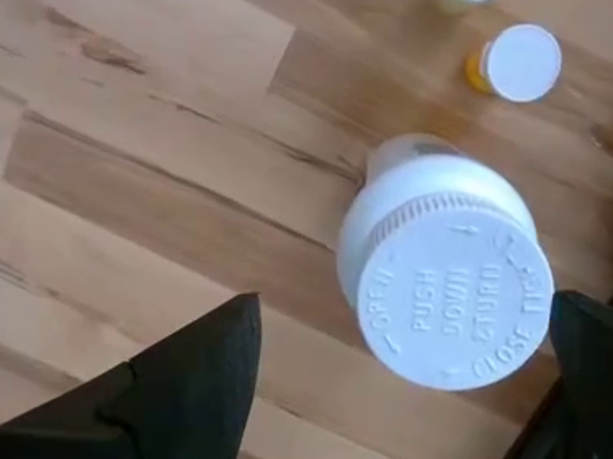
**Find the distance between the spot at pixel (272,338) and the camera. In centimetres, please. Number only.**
28

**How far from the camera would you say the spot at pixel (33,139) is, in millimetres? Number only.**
278

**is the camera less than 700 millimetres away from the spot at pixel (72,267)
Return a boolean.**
true

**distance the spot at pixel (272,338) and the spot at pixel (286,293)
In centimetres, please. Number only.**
3

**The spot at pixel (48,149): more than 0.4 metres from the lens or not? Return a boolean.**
false

